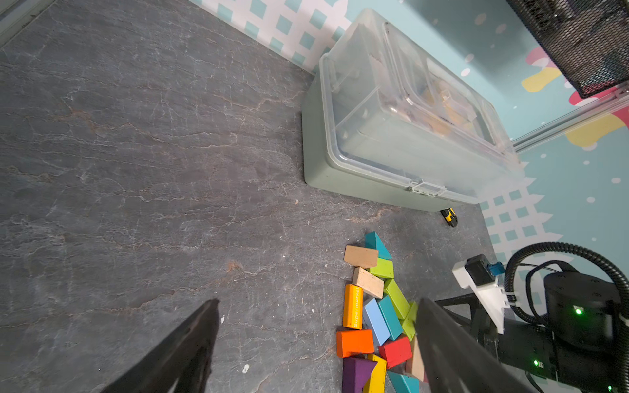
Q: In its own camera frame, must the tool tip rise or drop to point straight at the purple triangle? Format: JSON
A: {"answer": "down"}
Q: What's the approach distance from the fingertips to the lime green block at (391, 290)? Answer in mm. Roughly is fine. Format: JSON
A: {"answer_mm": 222}
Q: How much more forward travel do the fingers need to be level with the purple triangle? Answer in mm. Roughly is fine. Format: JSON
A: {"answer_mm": 105}
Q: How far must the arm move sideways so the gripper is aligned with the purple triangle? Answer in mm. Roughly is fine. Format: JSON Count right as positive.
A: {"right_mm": 58}
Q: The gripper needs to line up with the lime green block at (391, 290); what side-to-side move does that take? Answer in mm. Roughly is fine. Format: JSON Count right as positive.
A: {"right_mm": 138}
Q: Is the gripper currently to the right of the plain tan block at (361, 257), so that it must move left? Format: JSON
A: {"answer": false}
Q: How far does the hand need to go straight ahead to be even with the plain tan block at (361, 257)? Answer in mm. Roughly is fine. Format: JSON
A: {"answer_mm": 236}
